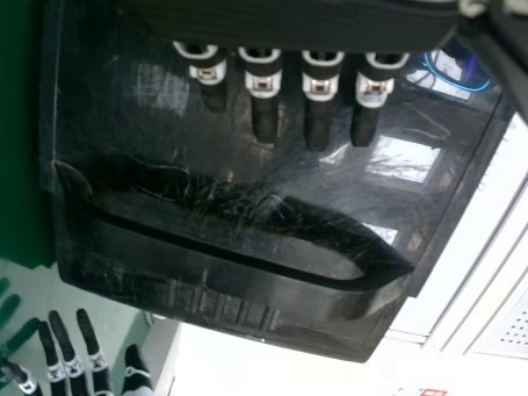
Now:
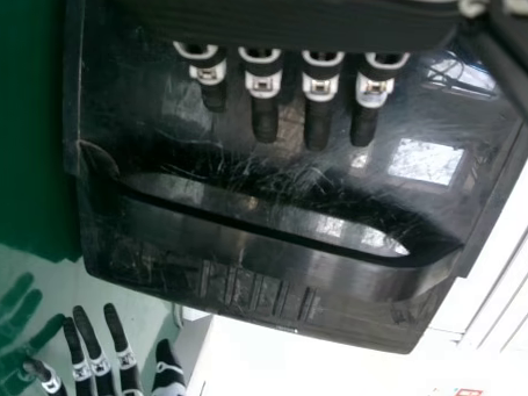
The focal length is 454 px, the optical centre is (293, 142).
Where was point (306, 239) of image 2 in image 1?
[265, 262]
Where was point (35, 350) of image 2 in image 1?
[11, 351]
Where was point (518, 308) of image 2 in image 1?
[481, 313]
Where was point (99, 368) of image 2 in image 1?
[72, 370]
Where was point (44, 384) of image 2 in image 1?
[21, 386]
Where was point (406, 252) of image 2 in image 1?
[359, 274]
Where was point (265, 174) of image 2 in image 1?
[228, 199]
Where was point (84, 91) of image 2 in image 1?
[59, 114]
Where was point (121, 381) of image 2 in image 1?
[93, 383]
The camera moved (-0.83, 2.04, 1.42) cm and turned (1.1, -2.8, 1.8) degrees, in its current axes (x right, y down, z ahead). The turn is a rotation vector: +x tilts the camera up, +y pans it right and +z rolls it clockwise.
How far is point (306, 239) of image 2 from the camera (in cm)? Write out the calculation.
Match in image 1: (265, 262)
Lens distortion: small
With the camera's turn undone = (265, 262) rotated by (-1.1, 2.8, -1.8) degrees = (291, 272)
Disparity in y = 272 - 239 = 33 px
Pixels from centre = 272 - 142 = 130 px
Depth = (focal length * move down - pixels from centre * move ahead) / disparity = (454 * 2.04 - 130 * 1.42) / 33 = (926.16 - 184.6) / 33 = 741.56 / 33 = 22.5 cm
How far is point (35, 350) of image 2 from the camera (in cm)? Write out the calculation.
Match in image 1: (11, 351)
Lens distortion: too large to triangulate
Estimated depth: about 27.4 cm
